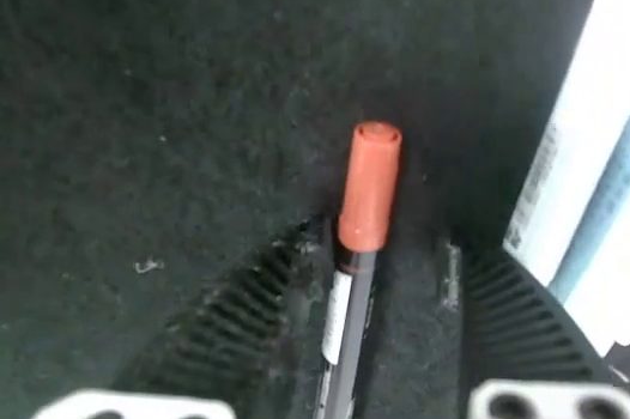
(1) What's the grasp width for the red-brown cap near (374, 161), in mm?
Solution: 10 mm
(2) depth from camera for the red-brown cap near (374, 161)
(Unit: mm)
Solution: 110 mm
